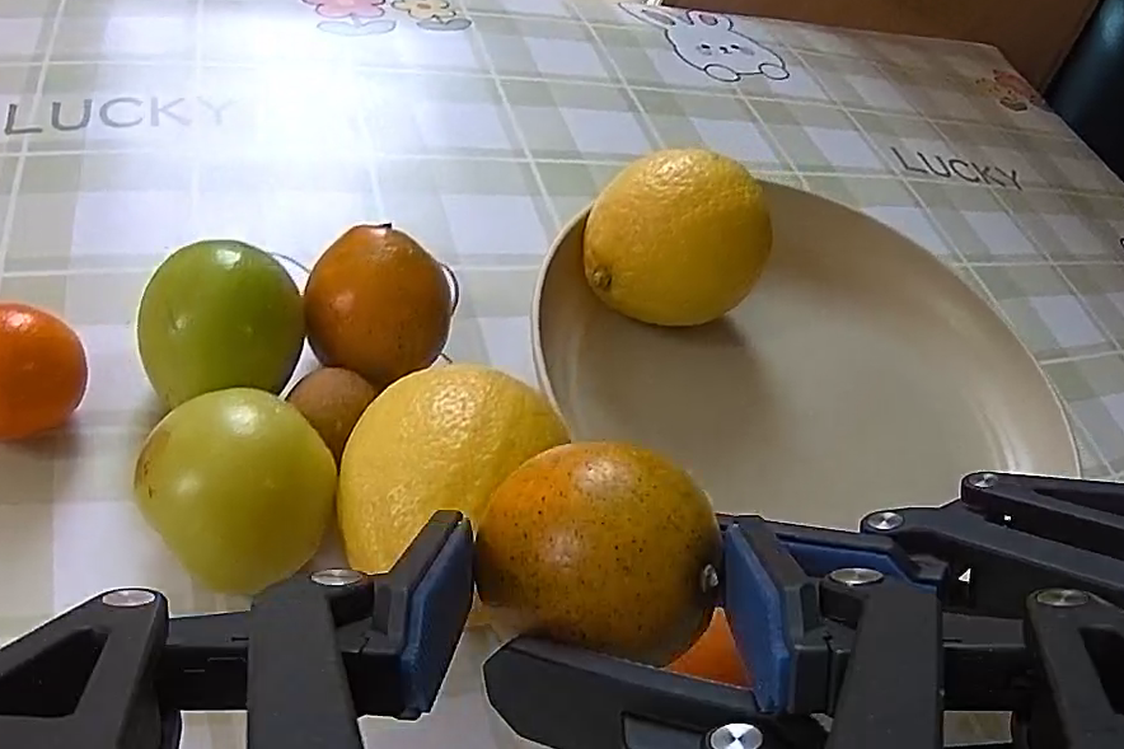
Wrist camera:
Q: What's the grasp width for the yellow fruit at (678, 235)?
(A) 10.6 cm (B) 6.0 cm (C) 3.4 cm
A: B
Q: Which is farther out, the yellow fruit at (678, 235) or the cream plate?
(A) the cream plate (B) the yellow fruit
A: A
